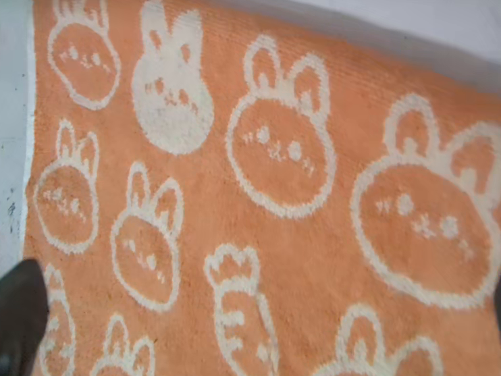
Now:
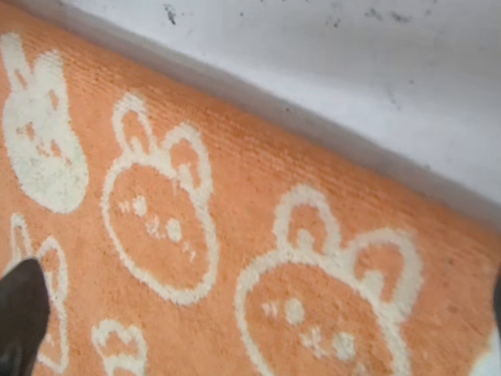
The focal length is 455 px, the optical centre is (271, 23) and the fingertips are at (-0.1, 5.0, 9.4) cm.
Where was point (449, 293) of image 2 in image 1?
out of view
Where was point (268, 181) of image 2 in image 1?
[381, 94]
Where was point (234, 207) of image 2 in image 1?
[350, 122]
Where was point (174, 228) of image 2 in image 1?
[295, 149]
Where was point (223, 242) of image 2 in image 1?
[340, 154]
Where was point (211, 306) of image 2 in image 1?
[326, 214]
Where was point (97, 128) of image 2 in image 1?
[227, 71]
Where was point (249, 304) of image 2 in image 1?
[364, 203]
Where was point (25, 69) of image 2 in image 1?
[162, 28]
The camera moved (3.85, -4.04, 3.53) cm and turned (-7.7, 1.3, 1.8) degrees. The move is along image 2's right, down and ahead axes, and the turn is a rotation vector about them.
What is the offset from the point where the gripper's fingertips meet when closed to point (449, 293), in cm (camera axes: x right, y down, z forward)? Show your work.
In image 1: out of view, so can't triangulate
Depth ≈ 10.4 cm
Right of the camera ≈ 4.1 cm
Down from the camera ≈ 5.7 cm
Offset = (right, down, depth) - fingertips = (4.1, 5.7, 10.4) - (-0.1, 5.0, 9.4) = (4.2, 0.7, 1.0) cm
Is that point where the fingertips would close? maybe
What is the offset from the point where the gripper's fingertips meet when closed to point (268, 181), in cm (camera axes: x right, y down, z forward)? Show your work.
In image 1: (381, 94)
Lens distortion: small
With the camera's turn undone = (381, 94) rotated by (7.7, -1.3, -1.8) degrees = (370, 29)
Disparity in y = 29 - 181 = -152 px
Pixels from centre = 29 - 23 = 6 px
Depth = (focal length × move down - pixels from centre × move ahead) / disparity = (455 × (-4.04) - 6 × 3.53) / (-152) = (-1838.2 - 21.18) / (-152) = -1859.38 / (-152) = 12.2 cm
Right of the camera ≈ -0.1 cm
Down from the camera ≈ 3.9 cm
Offset = (right, down, depth) - fingertips = (-0.1, 3.9, 12.2) - (-0.1, 5.0, 9.4) = (0.0, -1.1, 2.8) cm
Is that point where the fingertips would close? no
